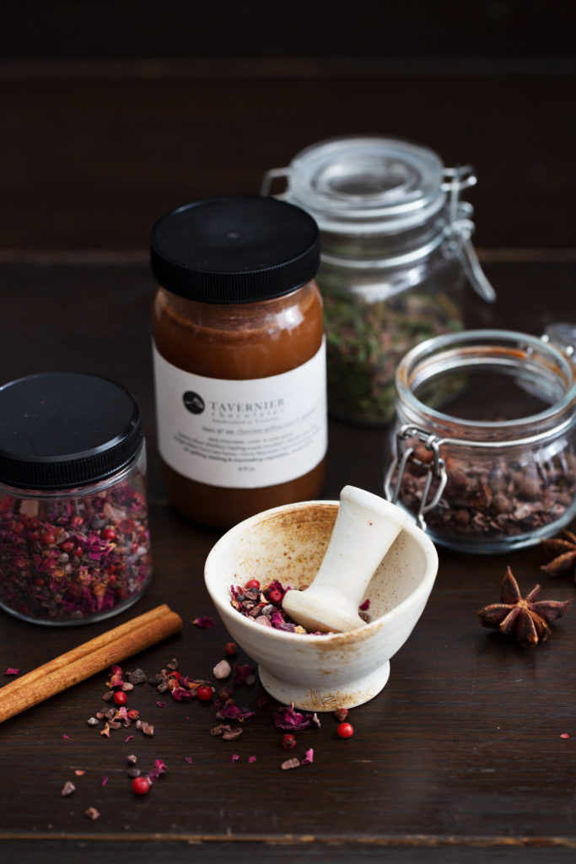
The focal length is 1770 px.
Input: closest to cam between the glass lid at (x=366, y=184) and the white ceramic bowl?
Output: the white ceramic bowl
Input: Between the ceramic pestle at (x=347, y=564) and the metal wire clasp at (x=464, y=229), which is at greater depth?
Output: the metal wire clasp
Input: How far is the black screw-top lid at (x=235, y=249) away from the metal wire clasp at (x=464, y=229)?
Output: 16.9 cm
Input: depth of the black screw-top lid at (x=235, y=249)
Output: 73.3 cm
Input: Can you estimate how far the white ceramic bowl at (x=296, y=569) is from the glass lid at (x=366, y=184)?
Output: 22.1 cm
